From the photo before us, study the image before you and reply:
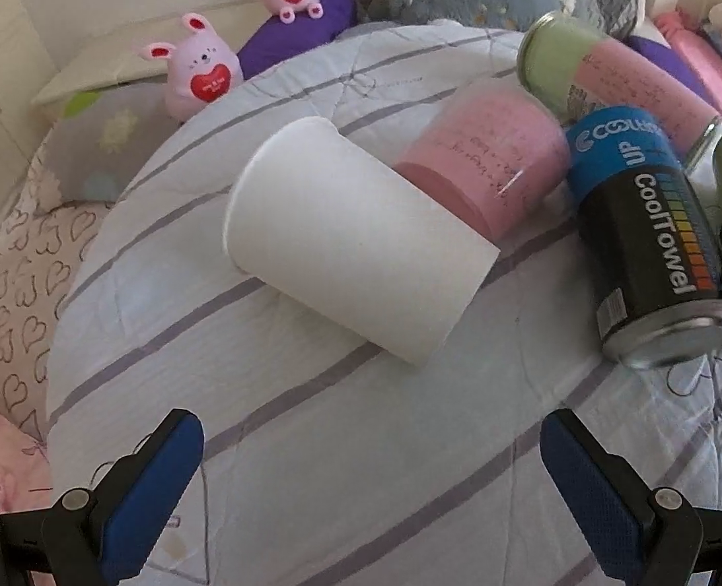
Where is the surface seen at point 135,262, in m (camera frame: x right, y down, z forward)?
(-0.124, -0.017, 0.200)

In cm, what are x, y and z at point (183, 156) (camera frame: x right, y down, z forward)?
(-11.9, -9.1, 24.3)

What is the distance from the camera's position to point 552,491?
131mm

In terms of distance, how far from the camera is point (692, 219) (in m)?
0.117

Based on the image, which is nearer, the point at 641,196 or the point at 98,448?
the point at 641,196

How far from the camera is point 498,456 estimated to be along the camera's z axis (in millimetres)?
140

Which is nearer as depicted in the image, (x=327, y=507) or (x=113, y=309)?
(x=327, y=507)

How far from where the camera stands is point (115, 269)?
20.0 cm

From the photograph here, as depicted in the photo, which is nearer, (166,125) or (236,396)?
(236,396)

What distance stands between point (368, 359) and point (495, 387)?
0.053 m

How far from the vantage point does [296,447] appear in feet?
0.488

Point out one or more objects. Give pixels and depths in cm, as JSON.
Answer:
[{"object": "white cup", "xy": [359, 238], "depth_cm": 13.0}, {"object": "CoolTowel can", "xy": [643, 231], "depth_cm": 12.5}]

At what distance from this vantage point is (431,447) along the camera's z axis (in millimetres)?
145

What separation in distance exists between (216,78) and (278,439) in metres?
0.472

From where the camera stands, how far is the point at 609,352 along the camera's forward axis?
0.145 meters

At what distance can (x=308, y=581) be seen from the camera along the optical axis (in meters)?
0.121

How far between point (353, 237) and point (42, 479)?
23.17 inches

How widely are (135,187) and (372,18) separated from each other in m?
0.758
